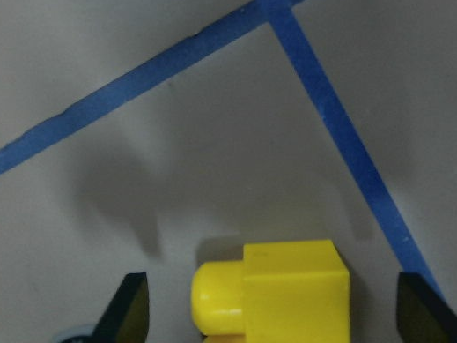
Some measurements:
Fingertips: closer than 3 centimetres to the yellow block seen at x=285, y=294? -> yes
